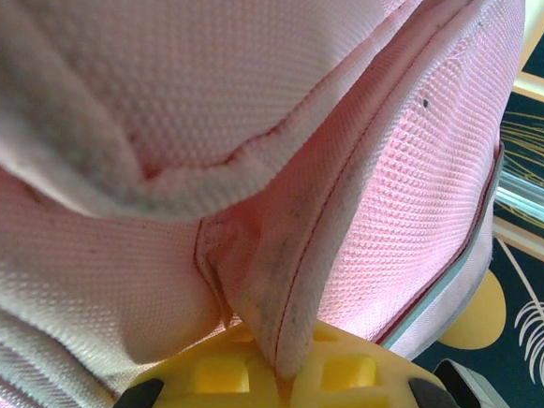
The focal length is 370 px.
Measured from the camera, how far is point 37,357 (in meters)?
0.065

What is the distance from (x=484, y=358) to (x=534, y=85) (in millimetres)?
479

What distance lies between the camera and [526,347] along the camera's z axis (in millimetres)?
671

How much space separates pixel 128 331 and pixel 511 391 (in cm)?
79.4

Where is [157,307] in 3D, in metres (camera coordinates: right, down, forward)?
(-0.024, 0.022, 0.078)

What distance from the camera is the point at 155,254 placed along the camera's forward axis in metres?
0.076

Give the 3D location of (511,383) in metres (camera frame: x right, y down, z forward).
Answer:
(0.427, 0.319, 0.655)

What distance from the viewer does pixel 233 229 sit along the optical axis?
8.7 centimetres

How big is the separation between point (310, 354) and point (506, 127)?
0.727 meters

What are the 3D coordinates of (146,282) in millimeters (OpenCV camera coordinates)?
(-25, 16, 75)

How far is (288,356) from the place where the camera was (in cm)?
7.3

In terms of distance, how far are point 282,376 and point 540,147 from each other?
2.463 ft

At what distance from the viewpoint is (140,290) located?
0.074m

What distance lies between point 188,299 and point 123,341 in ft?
0.054

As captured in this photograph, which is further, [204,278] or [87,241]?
[204,278]

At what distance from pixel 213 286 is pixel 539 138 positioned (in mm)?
730

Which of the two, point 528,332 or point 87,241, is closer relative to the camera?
point 87,241

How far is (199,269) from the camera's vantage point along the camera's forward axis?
87 mm

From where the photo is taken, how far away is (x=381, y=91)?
0.082 meters

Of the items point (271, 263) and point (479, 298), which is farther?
point (479, 298)

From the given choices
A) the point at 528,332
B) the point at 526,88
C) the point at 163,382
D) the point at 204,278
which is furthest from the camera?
the point at 528,332

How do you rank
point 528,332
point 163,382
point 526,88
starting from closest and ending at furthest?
point 163,382 → point 526,88 → point 528,332

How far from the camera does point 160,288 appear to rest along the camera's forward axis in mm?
78
